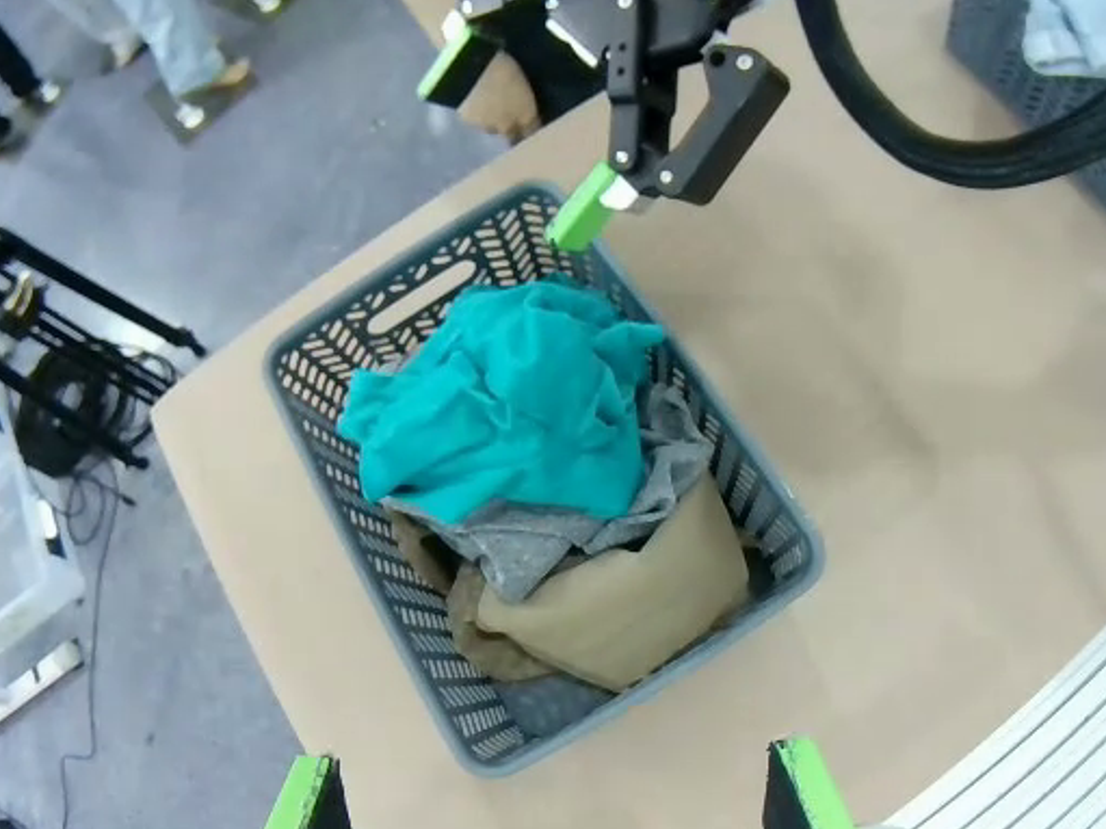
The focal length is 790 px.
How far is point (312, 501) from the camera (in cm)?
59.3
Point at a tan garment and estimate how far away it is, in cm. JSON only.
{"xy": [613, 615], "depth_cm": 41.8}
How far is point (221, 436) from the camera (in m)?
0.621
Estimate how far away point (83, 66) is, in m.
2.161
